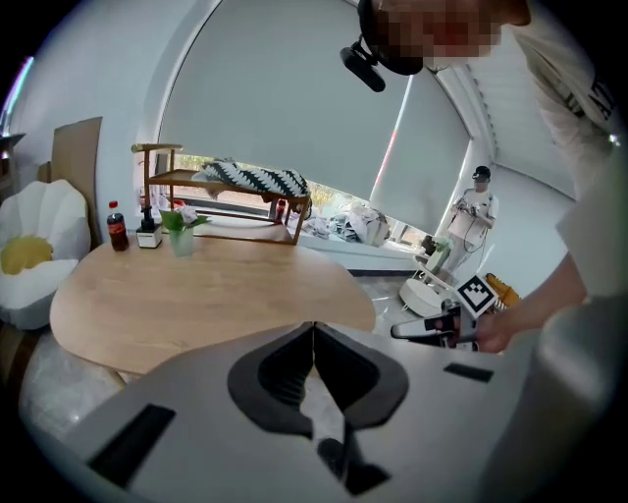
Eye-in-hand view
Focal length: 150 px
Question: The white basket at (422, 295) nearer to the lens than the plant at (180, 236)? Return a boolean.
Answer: False

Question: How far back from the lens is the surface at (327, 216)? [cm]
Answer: ~143 cm.

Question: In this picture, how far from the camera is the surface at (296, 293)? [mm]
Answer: ~415 mm.

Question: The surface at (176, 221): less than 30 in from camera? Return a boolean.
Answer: True

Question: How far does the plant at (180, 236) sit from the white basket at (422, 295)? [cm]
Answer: ~164 cm.

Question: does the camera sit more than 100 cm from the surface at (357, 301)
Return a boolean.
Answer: False

